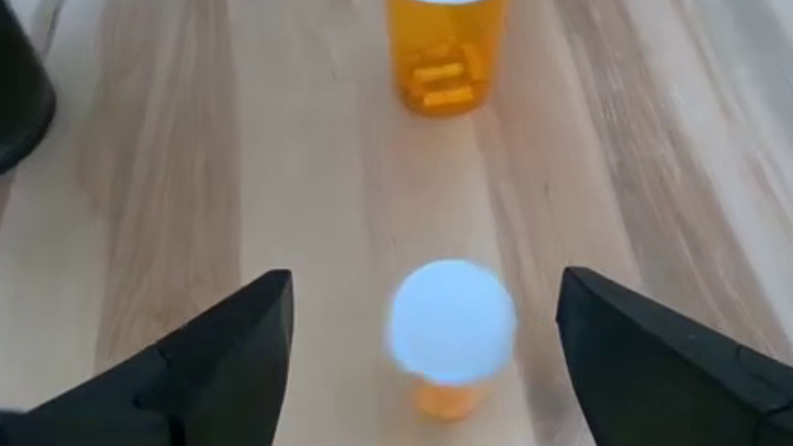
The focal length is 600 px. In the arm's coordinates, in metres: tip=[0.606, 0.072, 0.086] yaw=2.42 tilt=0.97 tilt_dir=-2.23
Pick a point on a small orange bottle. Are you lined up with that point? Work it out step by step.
Small orange bottle: at (449, 340)
Spot straight below the gripper: (434, 336)
Gap right in the picture ≈ 0.003 m
Gap up in the picture ≈ -0.001 m
Picture right, in the arm's axes = (cos(yaw), sin(yaw)) = (cos(2.42), sin(2.42)) = (-0.751, 0.661)
Picture up, in the arm's axes = (-sin(yaw), cos(yaw)) = (-0.661, -0.751)
Move = gap right * picture right + gap up * picture up = 0.003 * (-0.751, 0.661) + (-0.001) * (-0.661, -0.751) = (-0.002, 0.003) m
Target = tip + move = (0.606, 0.072) + (-0.002, 0.003) = (0.604, 0.075) m
Length of the move = sqrt((-0.002)^2 + 0.003^2) = 0.004 m
Lined up (within 0.02 m)? 0.004 < 0.02, so yes
